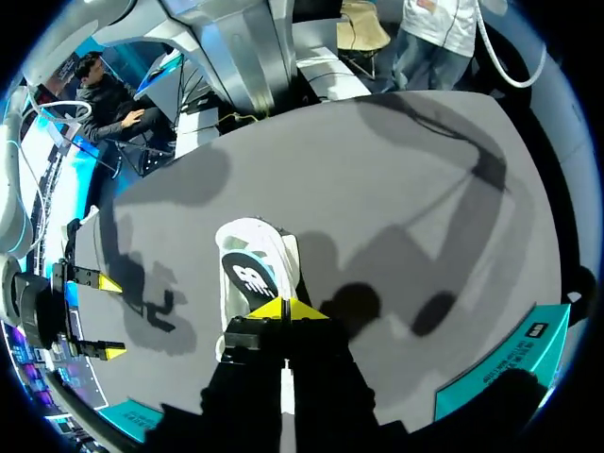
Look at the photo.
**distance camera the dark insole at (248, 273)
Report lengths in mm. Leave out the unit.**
205

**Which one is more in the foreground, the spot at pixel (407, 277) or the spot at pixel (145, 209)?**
spot at pixel (407, 277)

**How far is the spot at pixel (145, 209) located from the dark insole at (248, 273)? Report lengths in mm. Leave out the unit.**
352

